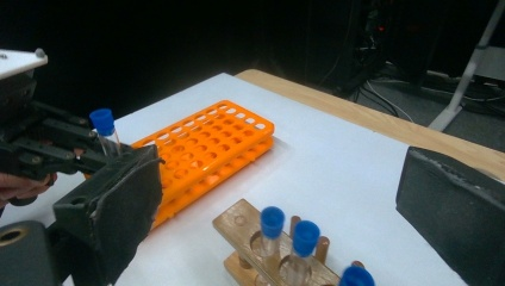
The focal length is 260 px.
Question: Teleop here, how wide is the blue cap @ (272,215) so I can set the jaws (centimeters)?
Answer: Close to 1.4 cm.

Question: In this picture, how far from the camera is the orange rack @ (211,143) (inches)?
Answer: Looks like 14.3 in.

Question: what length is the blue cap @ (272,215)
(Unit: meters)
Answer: 0.021 m, roughly.

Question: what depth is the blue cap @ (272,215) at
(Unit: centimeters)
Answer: Its depth is about 16.9 cm.

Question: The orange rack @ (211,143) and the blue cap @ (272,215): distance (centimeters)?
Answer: ~21.2 cm

